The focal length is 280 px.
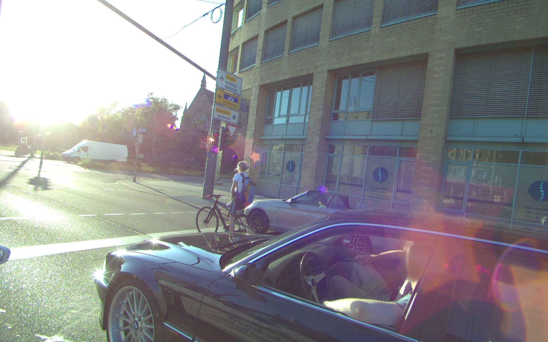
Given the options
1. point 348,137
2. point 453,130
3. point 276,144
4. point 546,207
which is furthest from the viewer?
point 276,144

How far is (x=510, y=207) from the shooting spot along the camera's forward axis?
32.9 feet

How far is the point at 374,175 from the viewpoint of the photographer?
13.0 metres

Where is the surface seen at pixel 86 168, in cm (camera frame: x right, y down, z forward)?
(-1679, -89, 2505)

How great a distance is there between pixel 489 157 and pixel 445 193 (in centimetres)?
347

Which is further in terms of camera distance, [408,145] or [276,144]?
[276,144]

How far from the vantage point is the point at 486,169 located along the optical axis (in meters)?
10.5

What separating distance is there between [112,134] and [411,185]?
76763 mm

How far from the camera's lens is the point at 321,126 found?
47.0 feet

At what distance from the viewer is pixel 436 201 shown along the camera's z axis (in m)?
10.8

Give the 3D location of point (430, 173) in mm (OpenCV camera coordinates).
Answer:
(6005, -210, 10892)

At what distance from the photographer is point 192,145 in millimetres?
55411

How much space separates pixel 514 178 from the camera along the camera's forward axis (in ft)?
32.9

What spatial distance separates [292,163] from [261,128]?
12.3 feet

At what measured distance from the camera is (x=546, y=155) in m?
10.4

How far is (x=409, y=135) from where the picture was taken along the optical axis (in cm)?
1215

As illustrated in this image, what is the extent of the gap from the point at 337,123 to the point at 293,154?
10.7ft

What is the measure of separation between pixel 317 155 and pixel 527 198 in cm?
823

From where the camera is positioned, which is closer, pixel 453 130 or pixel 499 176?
pixel 499 176

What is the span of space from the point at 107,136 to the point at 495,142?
265ft

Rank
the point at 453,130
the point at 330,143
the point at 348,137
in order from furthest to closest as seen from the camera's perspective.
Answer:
1. the point at 330,143
2. the point at 348,137
3. the point at 453,130

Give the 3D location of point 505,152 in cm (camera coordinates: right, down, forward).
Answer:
(886, -96, 1082)

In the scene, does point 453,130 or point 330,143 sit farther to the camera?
point 330,143
